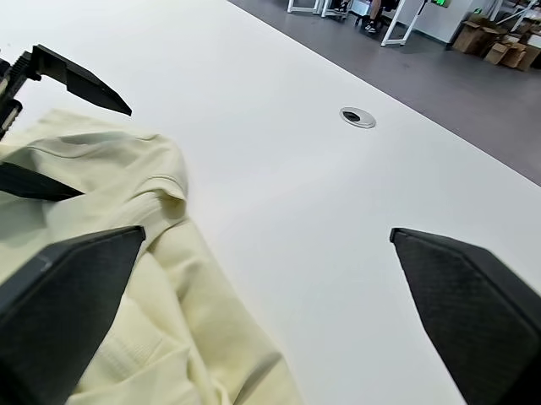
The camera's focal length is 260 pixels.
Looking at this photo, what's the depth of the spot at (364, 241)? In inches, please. Its depth is about 9.1 in.
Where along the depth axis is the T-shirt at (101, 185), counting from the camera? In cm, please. About 21.7 cm from the camera.
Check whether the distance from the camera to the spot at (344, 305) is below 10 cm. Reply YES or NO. NO.
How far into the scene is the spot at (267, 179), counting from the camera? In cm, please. About 26.5 cm from the camera.
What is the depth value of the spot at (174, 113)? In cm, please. Depth: 31.4 cm.
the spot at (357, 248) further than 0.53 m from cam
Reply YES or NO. NO.
